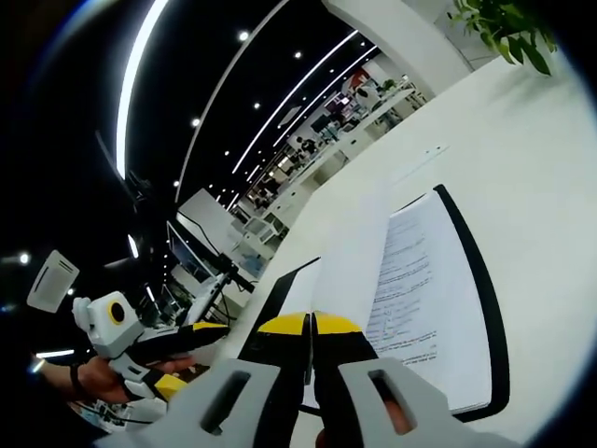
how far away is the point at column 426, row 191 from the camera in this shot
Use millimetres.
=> It's roughly 292 millimetres from the lens.
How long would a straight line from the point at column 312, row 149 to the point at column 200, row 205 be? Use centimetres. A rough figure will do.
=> The distance is about 338 centimetres.
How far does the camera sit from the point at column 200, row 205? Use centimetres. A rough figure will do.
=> Around 444 centimetres.
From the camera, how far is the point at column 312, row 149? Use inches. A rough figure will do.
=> Its depth is about 207 inches.
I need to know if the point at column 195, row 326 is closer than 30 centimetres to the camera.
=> Yes
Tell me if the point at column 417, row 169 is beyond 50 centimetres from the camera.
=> No
